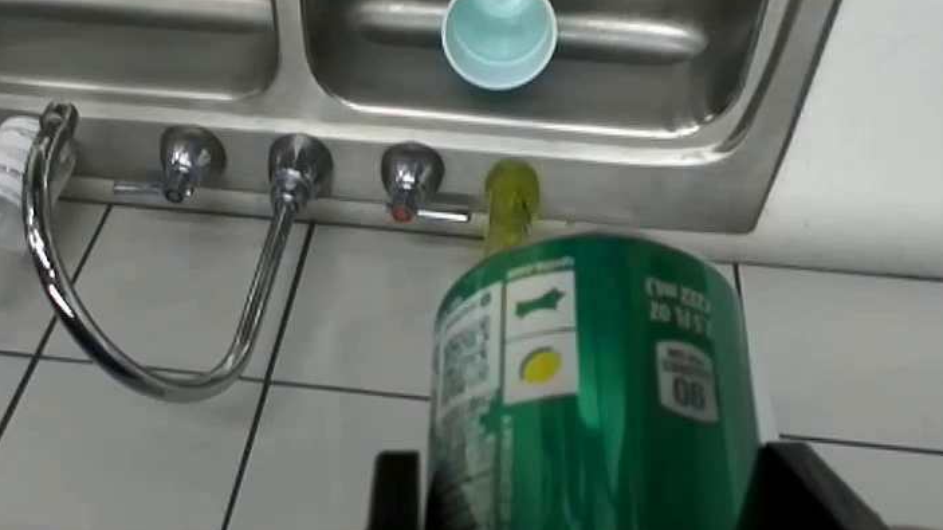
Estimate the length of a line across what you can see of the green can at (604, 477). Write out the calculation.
Actual size: about 5.0 cm
Opposite edges: (430, 492), (754, 466)
Size in pixels = sqrt((754 - 430)^2 + (492 - 466)^2) = 325 px
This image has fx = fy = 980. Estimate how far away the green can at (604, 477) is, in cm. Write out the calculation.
Distance = focal length * actual size / size in pixels = 980 * 5.0 / 325 = 15.1 cm
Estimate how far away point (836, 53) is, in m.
0.756
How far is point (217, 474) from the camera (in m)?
0.769
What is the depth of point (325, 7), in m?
0.855
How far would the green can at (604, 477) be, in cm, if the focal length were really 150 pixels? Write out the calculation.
Distance = focal length * actual size / size in pixels = 150 * 5.0 / 325 = 2.3 cm
